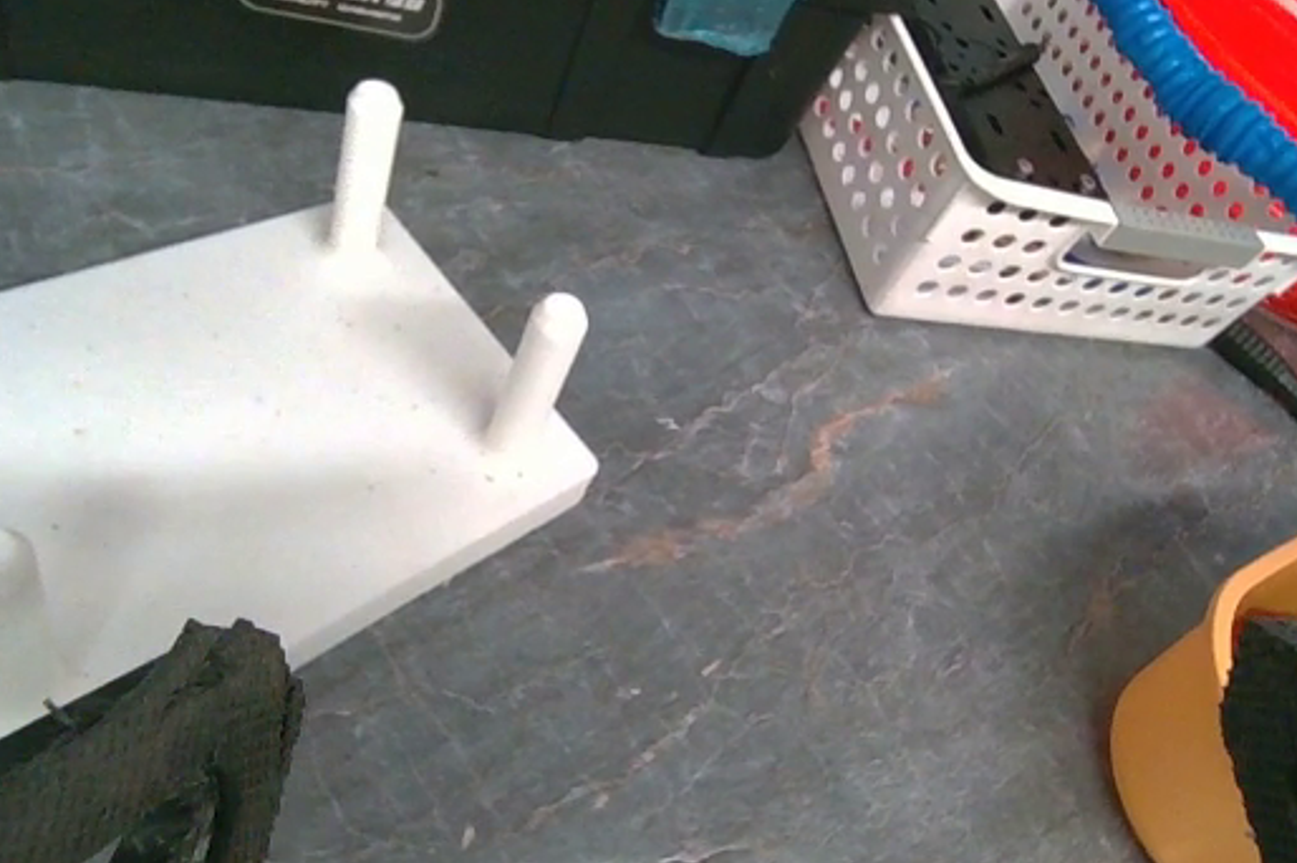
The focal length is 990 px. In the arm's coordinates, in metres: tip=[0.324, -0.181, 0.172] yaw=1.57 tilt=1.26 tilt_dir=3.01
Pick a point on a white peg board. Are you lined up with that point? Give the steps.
White peg board: pixel (218, 412)
Going straight down, the gripper lands: below the picture
Error right in the picture: about -0.098 m
Error up in the picture: about 0.126 m
Picture right, in the arm's axes = (cos(yaw), sin(yaw)) = (cos(1.57), sin(1.57)) = (0.001, 1.000)
Picture up, in the arm's axes = (-sin(yaw), cos(yaw)) = (-1.000, 0.001)
Move = error right * picture right + error up * picture up = -0.098 * (0.001, 1.000) + 0.126 * (-1.000, 0.001) = (-0.126, -0.098) m
New position = tip + move = (0.324, -0.181) + (-0.126, -0.098) = (0.198, -0.279) m
Length of the move = sqrt((-0.126)^2 + (-0.098)^2) = 0.160 m
Lined up (within 0.02 m)? 0.160 >= 0.02, so no
